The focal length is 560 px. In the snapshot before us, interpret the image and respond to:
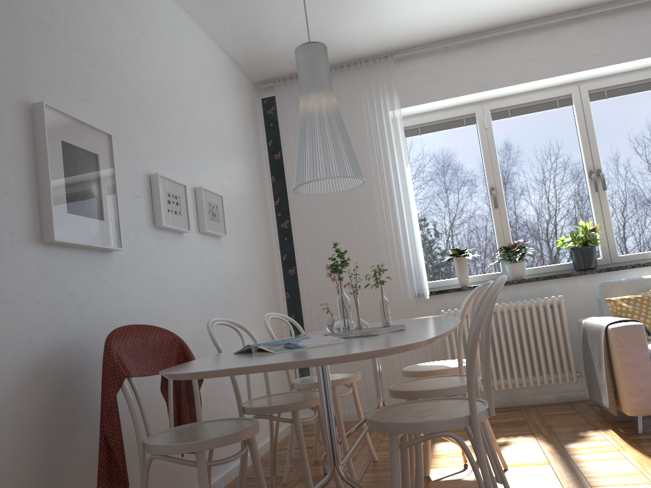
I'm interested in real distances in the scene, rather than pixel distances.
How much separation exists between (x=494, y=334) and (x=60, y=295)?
9.94 feet

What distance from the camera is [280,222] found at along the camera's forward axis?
4.79 meters

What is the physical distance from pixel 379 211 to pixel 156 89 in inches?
80.5

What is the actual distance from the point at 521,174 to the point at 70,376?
3755 mm

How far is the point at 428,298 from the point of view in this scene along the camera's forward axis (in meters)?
4.37

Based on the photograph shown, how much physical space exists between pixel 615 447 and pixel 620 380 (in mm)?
380

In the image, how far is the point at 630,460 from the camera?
105 inches

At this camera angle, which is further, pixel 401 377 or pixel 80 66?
pixel 401 377

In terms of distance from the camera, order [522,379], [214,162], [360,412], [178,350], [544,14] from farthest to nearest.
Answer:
[544,14] > [522,379] > [214,162] > [360,412] > [178,350]

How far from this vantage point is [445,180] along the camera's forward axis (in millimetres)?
4742

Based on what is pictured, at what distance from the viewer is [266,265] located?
14.6ft

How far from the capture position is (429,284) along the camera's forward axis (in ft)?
15.3

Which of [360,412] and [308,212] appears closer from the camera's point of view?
[360,412]

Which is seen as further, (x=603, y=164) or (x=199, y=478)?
(x=603, y=164)

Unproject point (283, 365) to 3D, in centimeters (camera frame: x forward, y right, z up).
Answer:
(131, -10, -26)

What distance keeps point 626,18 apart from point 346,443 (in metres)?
3.76

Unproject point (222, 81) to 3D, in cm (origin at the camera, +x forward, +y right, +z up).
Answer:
(411, -75, 126)

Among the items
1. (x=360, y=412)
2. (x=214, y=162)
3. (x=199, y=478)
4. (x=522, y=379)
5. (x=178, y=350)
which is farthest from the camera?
(x=522, y=379)

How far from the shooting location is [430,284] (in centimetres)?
467

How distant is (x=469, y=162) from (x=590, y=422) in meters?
2.23

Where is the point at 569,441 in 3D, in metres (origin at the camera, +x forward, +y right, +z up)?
(3.10, 1.35, -1.04)

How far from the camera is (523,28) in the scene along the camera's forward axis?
14.3ft

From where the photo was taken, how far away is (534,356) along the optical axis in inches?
159
